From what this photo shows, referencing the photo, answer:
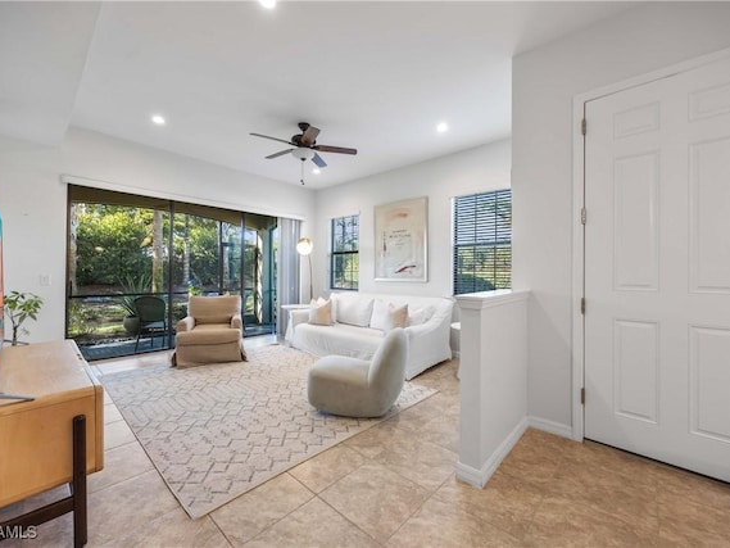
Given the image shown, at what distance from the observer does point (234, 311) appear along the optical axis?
4576 millimetres

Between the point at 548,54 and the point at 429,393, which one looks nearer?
the point at 548,54

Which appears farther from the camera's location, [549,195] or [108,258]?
[108,258]

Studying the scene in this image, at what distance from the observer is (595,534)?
57.6 inches

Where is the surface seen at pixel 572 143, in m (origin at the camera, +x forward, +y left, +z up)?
(2.29, -1.46, 0.92)

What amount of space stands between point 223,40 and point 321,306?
3368 millimetres

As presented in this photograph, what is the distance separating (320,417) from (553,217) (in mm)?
2340

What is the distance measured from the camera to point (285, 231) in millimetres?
6111

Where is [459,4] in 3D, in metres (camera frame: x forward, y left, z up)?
(2.05, -0.60, 1.70)

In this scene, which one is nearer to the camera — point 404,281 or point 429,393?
point 429,393

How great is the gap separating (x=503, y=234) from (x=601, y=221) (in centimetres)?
198

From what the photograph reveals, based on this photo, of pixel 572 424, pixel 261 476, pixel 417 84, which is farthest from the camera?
pixel 417 84

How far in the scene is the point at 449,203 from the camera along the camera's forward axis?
4.60m

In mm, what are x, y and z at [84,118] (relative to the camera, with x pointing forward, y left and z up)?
(3571, 3152, 1741)

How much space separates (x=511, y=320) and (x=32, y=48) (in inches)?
140

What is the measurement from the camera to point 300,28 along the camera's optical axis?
2241mm

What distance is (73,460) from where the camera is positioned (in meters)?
1.34

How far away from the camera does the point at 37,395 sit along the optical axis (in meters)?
1.29

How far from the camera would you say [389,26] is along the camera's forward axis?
7.30ft

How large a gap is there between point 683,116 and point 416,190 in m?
3.26

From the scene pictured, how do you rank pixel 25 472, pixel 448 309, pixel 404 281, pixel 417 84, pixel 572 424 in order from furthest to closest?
1. pixel 404 281
2. pixel 448 309
3. pixel 417 84
4. pixel 572 424
5. pixel 25 472

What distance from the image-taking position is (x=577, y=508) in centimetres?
162

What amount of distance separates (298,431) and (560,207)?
250 cm
